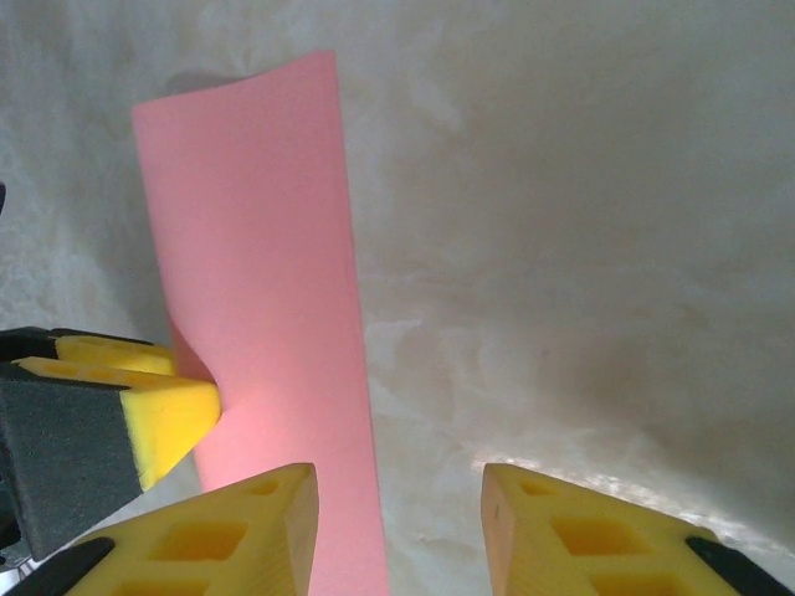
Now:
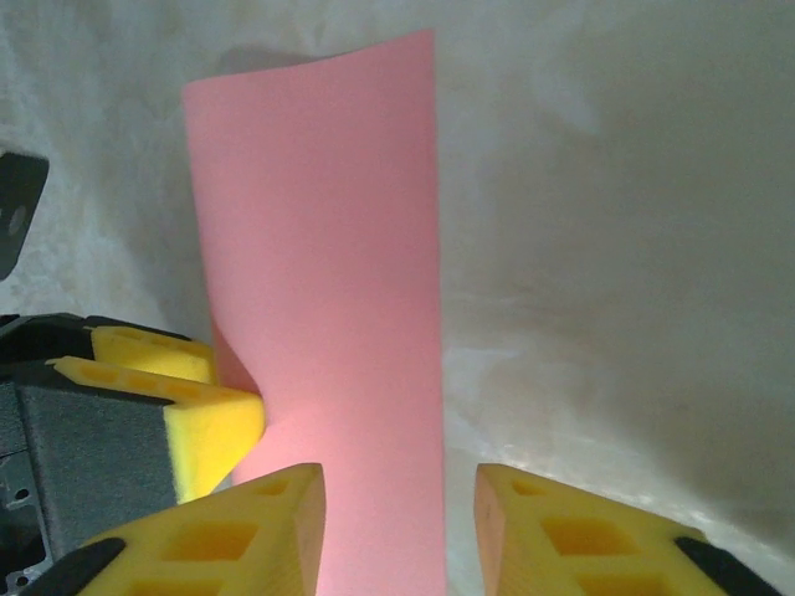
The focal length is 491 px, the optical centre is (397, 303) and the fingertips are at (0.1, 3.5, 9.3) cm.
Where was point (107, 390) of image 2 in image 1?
[68, 380]
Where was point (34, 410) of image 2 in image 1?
[1, 400]
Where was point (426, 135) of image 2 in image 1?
[335, 140]
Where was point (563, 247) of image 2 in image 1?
[447, 226]
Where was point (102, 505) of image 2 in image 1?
[69, 485]
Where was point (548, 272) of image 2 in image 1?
[437, 249]
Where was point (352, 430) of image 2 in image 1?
[297, 409]
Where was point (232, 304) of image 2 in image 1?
[190, 306]
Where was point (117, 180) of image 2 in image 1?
[86, 201]
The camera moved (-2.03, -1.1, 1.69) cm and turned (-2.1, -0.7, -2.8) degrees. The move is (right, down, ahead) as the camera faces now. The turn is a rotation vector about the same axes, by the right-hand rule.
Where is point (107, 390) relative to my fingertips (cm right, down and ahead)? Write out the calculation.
In image 1: (68, 380)
Lens distortion: small
Without the rotation = (68, 380) rotated by (2.1, 0.7, 2.8) degrees = (75, 345)
Shift in y = 345 - 390 = -45 px
Pixels from centre = 345 - 303 = 42 px
Depth = (focal length * move down - pixels from centre * move ahead) / shift = (491 * (-1.1) - 42 * 1.69) / (-45) = (-540.1 - 70.98) / (-45) = -611.08 / (-45) = 13.6 cm
Right of the camera ~ -8.2 cm
Down from the camera ~ 2.4 cm
From the fingertips = (right, down, depth) - fingertips = (-8.2, 2.4, 13.6) - (0.1, 3.5, 9.3) = (-8.3, -1.1, 4.3) cm
Between the fingers? no
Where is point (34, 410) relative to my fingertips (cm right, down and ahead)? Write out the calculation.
In image 1: (1, 400)
Lens distortion: small
Without the rotation = (1, 400) rotated by (2.1, 0.7, 2.8) degrees = (9, 362)
Shift in y = 362 - 410 = -48 px
Pixels from centre = 362 - 303 = 59 px
Depth = (focal length * move down - pixels from centre * move ahead) / shift = (491 * (-1.1) - 59 * 1.69) / (-48) = (-540.1 - 99.71) / (-48) = -639.81 / (-48) = 13.3 cm
Right of the camera ~ -10.0 cm
Down from the camera ~ 2.9 cm
From the fingertips = (right, down, depth) - fingertips = (-10.0, 2.9, 13.3) - (0.1, 3.5, 9.3) = (-10.1, -0.6, 4.0) cm
Between the fingers? no
